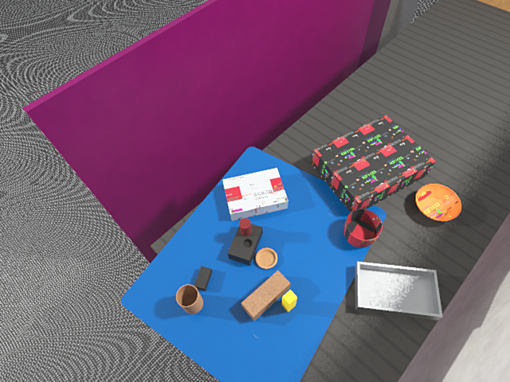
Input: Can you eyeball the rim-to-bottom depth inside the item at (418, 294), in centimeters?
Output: 2.5 cm
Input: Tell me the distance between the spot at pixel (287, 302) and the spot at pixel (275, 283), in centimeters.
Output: 6.2 cm
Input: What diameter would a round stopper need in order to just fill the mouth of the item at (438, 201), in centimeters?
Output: 10.7 cm
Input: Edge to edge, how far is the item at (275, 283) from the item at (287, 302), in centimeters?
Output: 1.5 cm
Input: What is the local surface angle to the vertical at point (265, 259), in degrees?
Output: 89°
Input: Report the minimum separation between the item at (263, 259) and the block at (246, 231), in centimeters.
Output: 0.6 cm
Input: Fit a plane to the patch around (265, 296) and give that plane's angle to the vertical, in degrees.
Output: 90°
